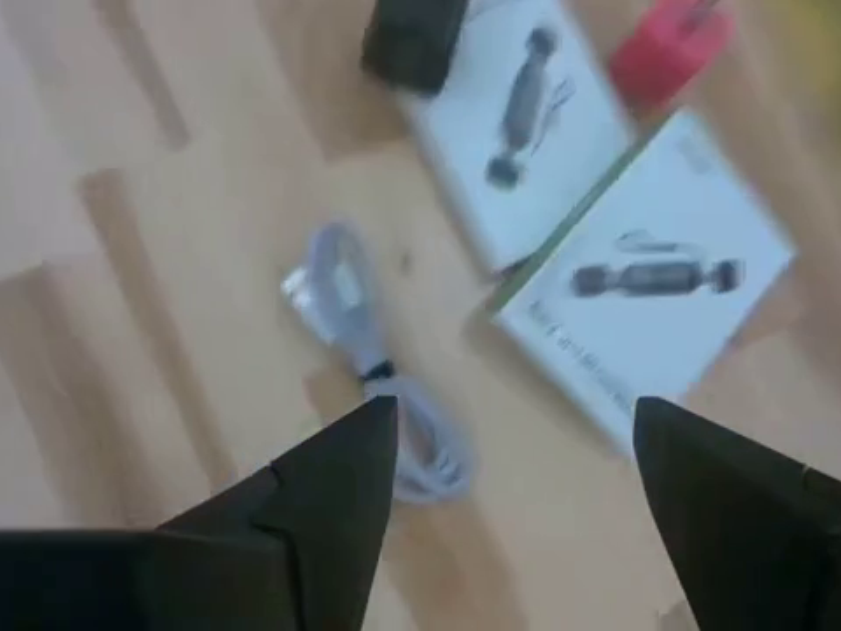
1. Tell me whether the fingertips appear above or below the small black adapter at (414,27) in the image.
Below.
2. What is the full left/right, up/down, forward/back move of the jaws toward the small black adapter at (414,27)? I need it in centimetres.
Left 2.8 centimeters; up 8.1 centimeters; forward 12.3 centimeters.
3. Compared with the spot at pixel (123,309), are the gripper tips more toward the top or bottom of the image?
Bottom.
